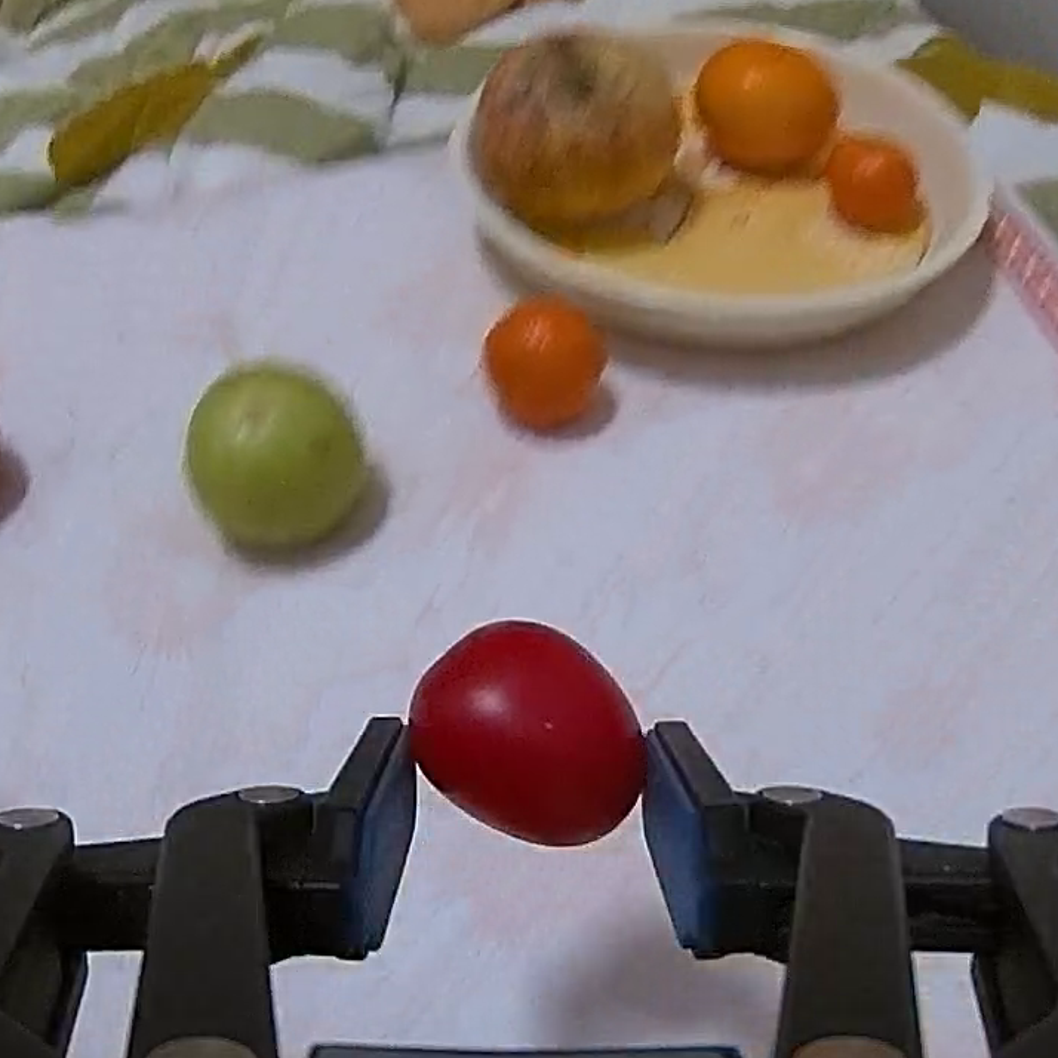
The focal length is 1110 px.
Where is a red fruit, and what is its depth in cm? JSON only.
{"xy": [529, 735], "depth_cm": 13.4}
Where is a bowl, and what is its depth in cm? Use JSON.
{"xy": [952, 224], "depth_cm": 37.4}
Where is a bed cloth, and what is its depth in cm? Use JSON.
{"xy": [800, 534], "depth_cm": 31.4}
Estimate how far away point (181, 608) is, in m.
0.31
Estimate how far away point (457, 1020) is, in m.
0.23
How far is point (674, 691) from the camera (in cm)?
28.3
